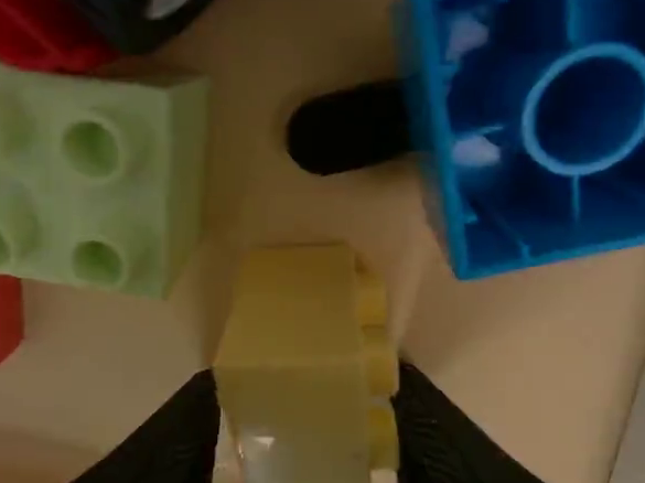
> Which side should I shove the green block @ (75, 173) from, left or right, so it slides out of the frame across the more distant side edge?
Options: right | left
left
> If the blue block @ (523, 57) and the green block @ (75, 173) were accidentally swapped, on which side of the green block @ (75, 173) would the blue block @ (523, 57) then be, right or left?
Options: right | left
left
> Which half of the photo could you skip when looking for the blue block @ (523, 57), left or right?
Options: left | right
left
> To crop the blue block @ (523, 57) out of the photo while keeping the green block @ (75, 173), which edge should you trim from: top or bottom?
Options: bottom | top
top
